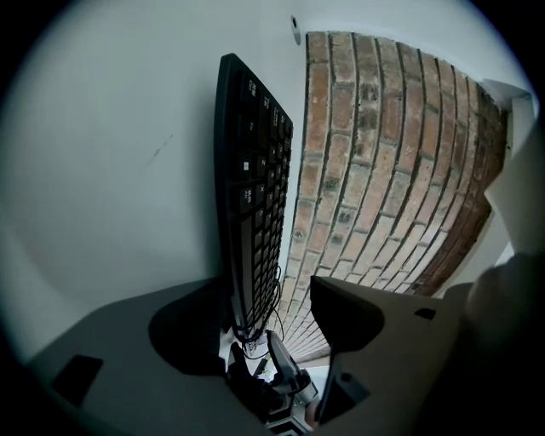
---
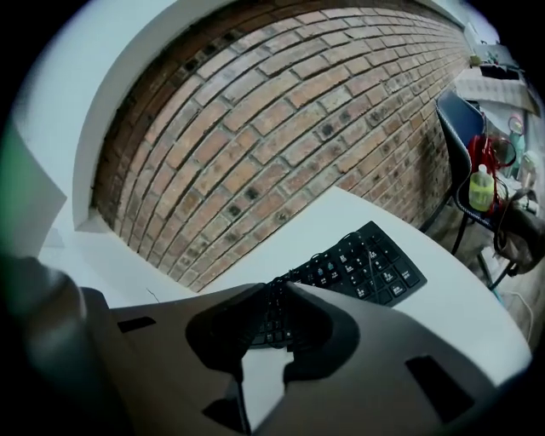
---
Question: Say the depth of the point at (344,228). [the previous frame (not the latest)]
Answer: 29.8 cm.

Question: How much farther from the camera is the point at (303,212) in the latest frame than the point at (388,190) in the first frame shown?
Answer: 15.7 cm.

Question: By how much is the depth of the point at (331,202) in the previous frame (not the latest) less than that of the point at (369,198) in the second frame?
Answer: 11.4 cm.

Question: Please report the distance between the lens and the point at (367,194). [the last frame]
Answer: 38.9 cm.

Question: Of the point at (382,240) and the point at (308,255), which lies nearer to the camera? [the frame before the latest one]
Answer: The point at (382,240).

